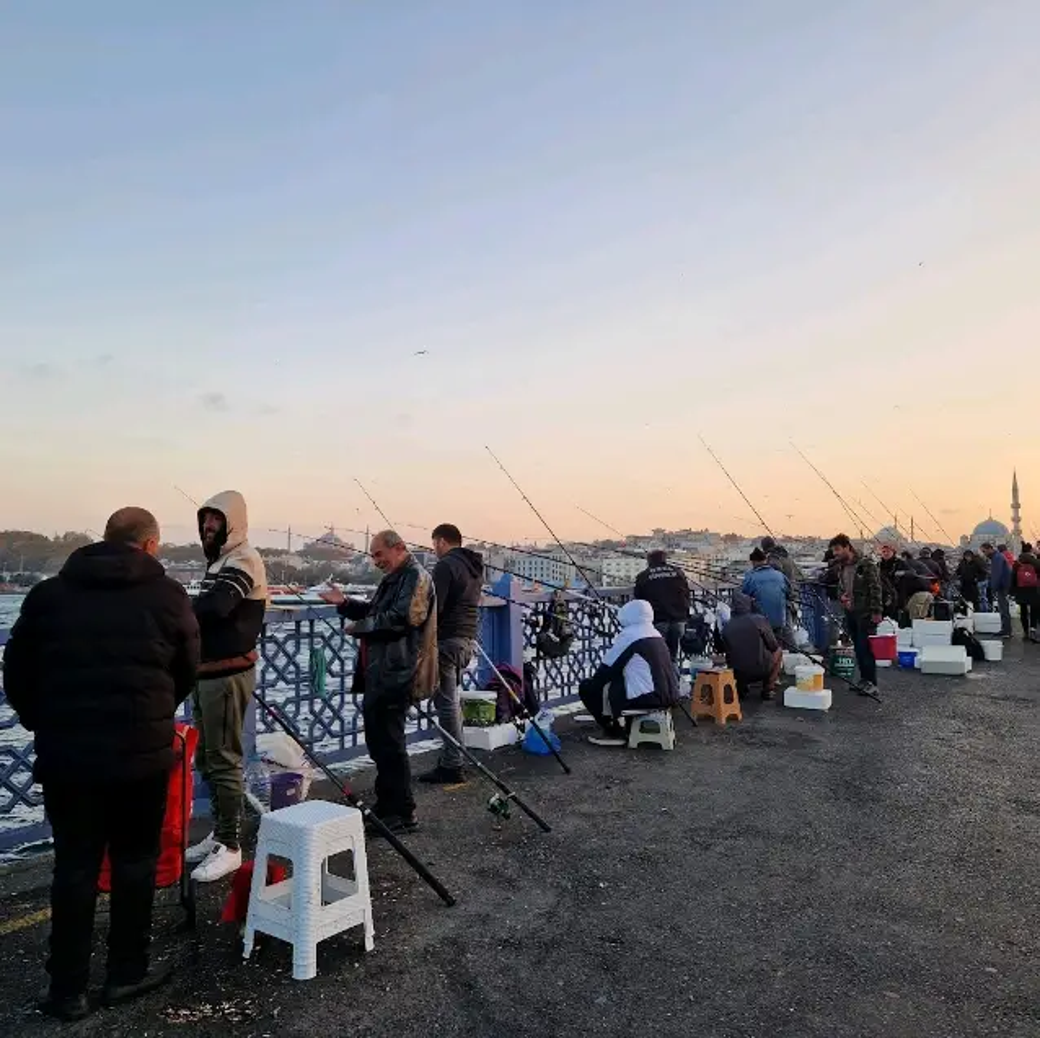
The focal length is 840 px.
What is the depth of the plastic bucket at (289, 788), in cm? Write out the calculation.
Endpoints: (283, 771), (283, 808)
True size ≈ 23.9 cm
Size in pixels = 808 − 771 = 37 px
Distance = focal length × true size / size in pixels = 840 × 23.9 / 37 = 542.6 cm
